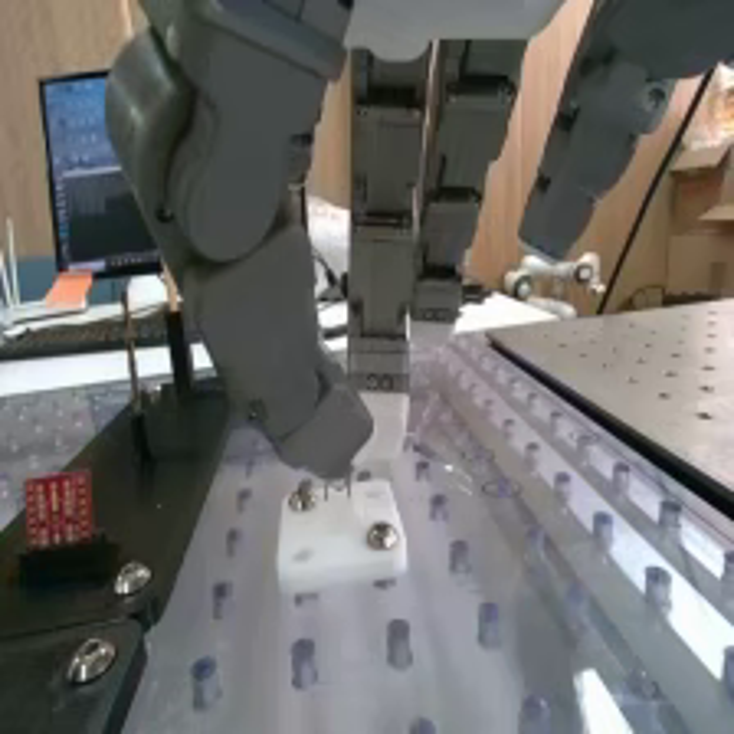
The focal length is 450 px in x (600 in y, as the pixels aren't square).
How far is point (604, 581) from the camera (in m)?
0.13
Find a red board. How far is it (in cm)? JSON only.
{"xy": [60, 512], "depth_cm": 14.0}
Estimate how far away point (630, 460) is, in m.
0.18
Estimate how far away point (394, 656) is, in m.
0.11
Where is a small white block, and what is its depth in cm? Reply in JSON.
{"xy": [335, 561], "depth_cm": 13.2}
